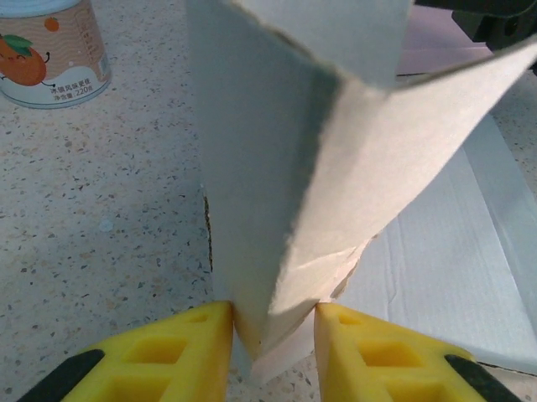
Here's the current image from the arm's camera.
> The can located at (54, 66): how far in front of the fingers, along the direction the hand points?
approximately 150 mm
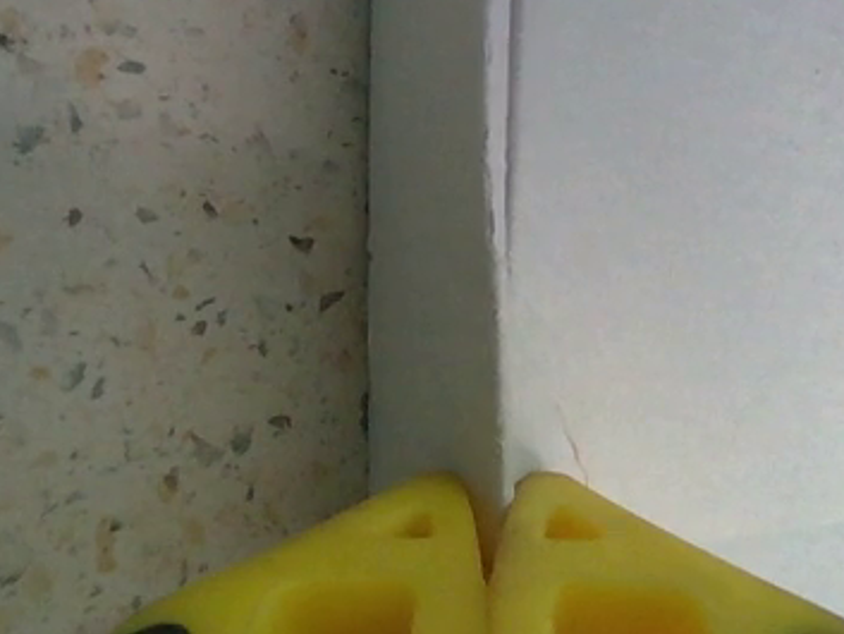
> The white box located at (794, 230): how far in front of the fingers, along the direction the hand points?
approximately 36 mm
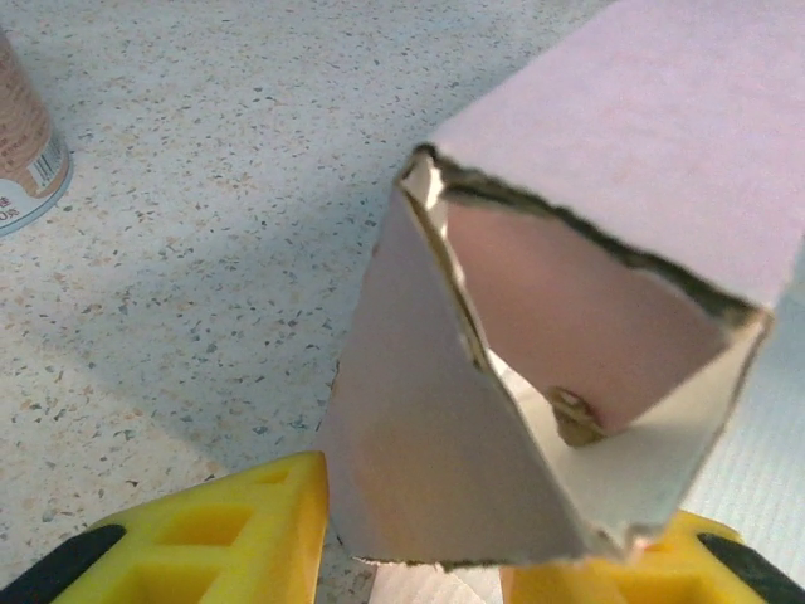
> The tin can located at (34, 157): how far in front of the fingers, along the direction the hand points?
approximately 114 mm
